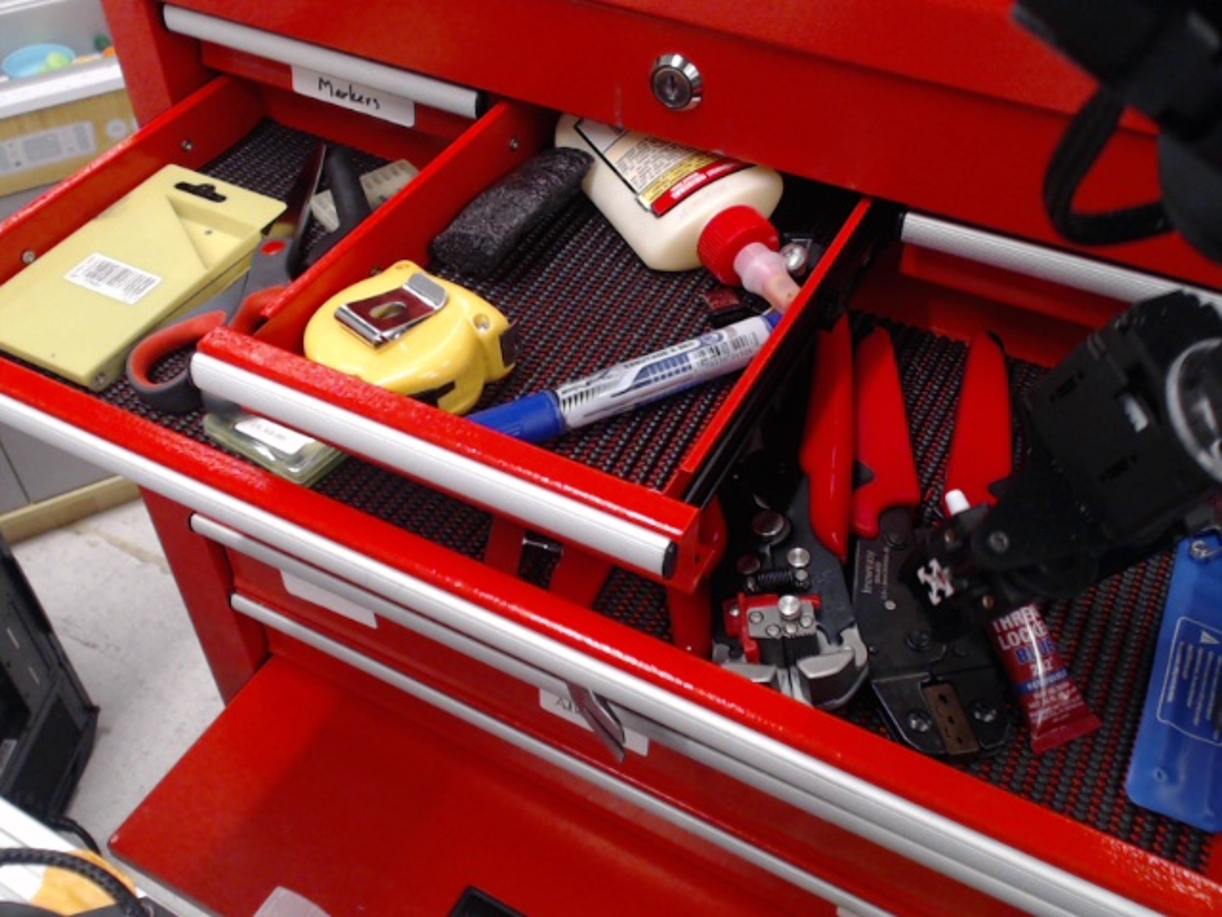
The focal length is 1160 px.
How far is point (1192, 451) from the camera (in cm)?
26.2
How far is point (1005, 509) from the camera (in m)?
0.296
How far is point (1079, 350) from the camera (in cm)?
29.0
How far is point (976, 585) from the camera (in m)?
0.309
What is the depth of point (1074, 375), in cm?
29.4
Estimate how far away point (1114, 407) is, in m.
0.285
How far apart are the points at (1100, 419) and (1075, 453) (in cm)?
1.4
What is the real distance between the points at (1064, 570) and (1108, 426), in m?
0.096
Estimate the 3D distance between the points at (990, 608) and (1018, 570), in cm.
1.3
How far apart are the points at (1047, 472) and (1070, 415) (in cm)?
1.6
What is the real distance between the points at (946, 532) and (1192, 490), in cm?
6.4
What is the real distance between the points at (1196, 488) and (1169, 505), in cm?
1.0
